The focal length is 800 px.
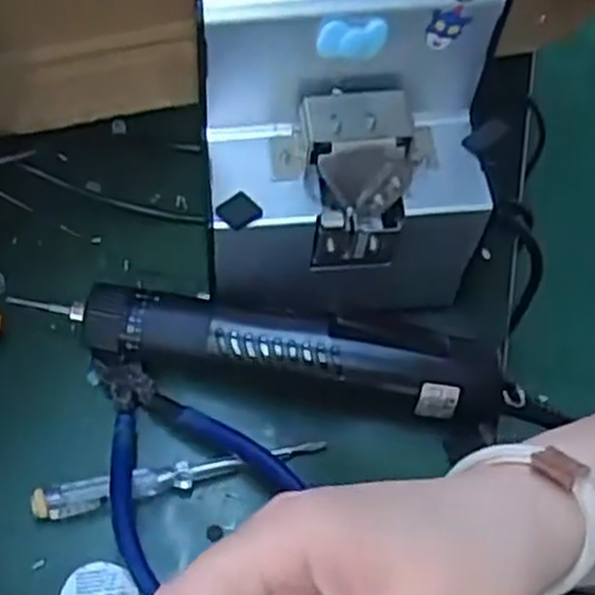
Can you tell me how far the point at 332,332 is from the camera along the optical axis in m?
0.38

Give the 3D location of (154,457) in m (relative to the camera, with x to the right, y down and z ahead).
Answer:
(-0.072, 0.080, 0.389)

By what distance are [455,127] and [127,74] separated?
8.68 inches

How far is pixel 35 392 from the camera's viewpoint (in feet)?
1.29

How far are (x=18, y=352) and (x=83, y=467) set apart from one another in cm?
7.6

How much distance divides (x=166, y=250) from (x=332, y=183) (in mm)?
119

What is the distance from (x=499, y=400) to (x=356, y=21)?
179mm

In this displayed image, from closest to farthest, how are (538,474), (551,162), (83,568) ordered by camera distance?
(538,474) → (83,568) → (551,162)

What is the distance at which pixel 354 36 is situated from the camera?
350mm

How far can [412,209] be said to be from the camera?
0.37 meters

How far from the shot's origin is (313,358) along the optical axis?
38.4 cm

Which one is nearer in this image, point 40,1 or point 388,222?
point 388,222

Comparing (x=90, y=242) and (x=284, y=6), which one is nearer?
(x=284, y=6)

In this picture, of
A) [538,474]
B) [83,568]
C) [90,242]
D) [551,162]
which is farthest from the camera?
[551,162]

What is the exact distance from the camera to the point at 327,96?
0.37 m

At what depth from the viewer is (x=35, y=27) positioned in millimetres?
465

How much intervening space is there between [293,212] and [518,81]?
25.3 cm

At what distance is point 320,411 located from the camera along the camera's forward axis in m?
0.40

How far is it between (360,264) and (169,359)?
4.01 inches

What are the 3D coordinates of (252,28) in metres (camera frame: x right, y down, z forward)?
(-0.021, -0.109, 0.347)

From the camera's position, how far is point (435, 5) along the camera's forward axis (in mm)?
352

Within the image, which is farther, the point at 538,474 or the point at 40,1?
the point at 40,1

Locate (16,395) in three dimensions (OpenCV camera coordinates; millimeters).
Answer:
(-144, 50, 392)
